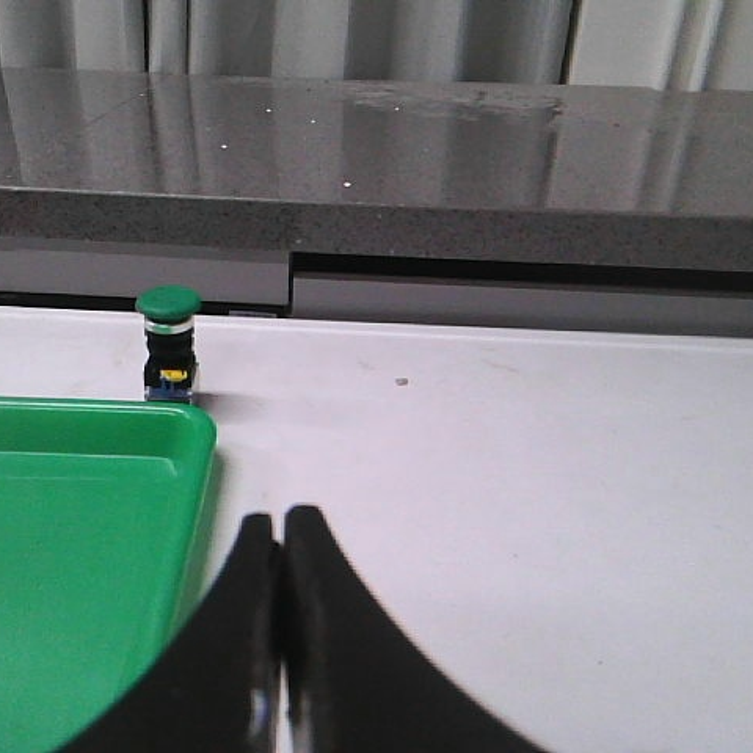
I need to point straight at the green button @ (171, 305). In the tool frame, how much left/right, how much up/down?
65 millimeters left; 57 millimeters down
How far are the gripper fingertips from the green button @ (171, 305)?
341 millimeters
